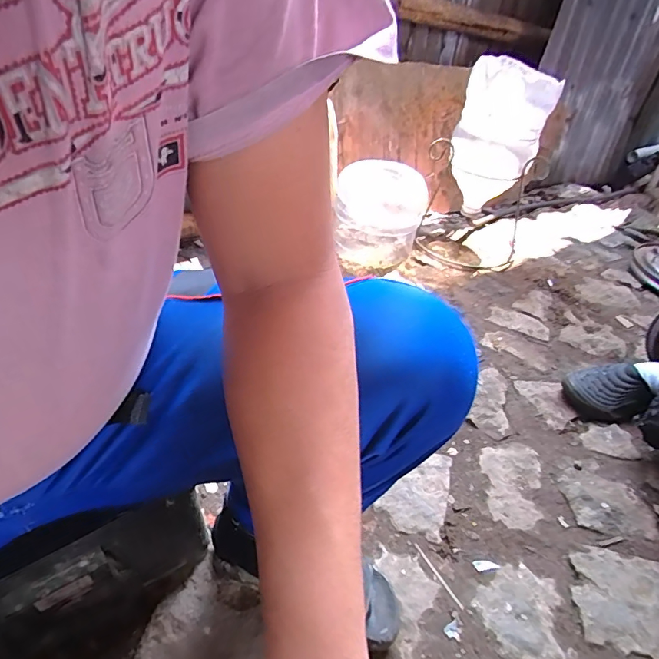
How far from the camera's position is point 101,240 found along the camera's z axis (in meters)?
0.220

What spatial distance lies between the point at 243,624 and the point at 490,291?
3.439 ft

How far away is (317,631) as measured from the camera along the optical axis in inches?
9.90

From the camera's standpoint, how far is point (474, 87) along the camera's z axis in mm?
1177

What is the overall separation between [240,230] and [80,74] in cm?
11.6

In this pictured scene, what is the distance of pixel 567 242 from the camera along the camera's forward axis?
1.520 m

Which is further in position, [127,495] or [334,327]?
[127,495]

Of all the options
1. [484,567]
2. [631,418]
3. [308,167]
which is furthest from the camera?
[631,418]

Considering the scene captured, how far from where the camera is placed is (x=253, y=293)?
11.36 inches

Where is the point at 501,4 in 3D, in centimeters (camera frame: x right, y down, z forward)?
(55.3, -104.8, 148.4)

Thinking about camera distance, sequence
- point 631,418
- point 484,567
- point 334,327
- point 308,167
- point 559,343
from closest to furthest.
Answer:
point 308,167 < point 334,327 < point 484,567 < point 631,418 < point 559,343

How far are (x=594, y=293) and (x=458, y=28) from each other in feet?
3.047

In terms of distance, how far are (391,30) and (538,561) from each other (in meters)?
0.808

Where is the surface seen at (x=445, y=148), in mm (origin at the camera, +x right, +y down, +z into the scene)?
(367, -574, 1461)

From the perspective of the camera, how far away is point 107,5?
0.161m

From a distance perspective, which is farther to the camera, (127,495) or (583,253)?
(583,253)

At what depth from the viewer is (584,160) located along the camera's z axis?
183.8cm

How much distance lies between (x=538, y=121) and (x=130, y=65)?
1.219 m

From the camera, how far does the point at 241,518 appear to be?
1.820 ft

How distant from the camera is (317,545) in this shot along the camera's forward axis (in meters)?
0.261

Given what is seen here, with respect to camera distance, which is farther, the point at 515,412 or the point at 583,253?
the point at 583,253

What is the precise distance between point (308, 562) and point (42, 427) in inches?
7.54

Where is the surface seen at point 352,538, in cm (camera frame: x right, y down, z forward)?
(1.3, 12.3, 27.1)
